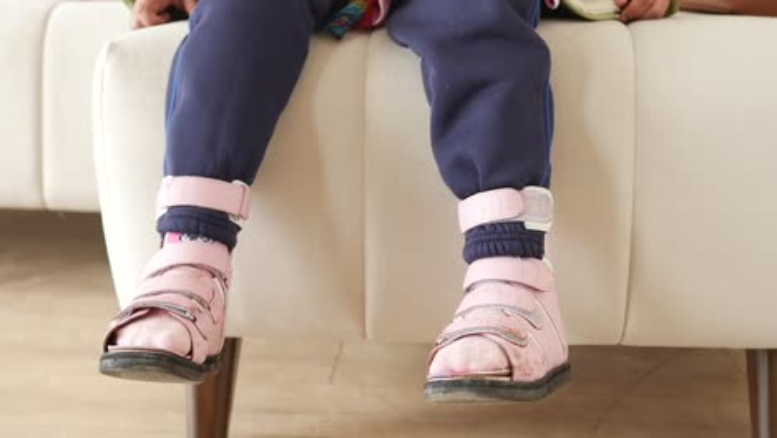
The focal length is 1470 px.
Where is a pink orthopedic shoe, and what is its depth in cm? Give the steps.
Pixel: (503, 316)
Opposite edges: (490, 400), (520, 191)
Apparent span = √((520 - 490)² + (400 - 191)²) = 211 px
Physical span ≈ 15.6 cm
Depth = focal length × physical span / apparent span = 1470 × 15.6 / 211 = 108.7 cm
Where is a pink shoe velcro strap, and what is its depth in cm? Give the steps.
Pixel: (508, 208)
Opposite edges: (459, 211), (552, 206)
Apparent span = √((552 - 459)² + (211 - 206)²) = 93 px
Physical span ≈ 7.0 cm
Depth = focal length × physical span / apparent span = 1470 × 7.0 / 93 = 110.6 cm
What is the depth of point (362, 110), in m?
1.159
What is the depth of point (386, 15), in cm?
121.0
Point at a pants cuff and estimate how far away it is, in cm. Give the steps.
Pixel: (200, 224)
Opposite edges: (160, 218), (239, 231)
Apparent span = √((239 - 160)² + (231 - 218)²) = 80 px
Physical span ≈ 6.1 cm
Depth = focal length × physical span / apparent span = 1470 × 6.1 / 80 = 112.1 cm
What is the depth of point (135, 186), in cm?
118.7
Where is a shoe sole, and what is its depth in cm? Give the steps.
Pixel: (495, 389)
Opposite edges: (425, 395), (570, 379)
Apparent span = √((570 - 425)² + (395 - 379)²) = 146 px
Physical span ≈ 10.4 cm
Depth = focal length × physical span / apparent span = 1470 × 10.4 / 146 = 104.7 cm
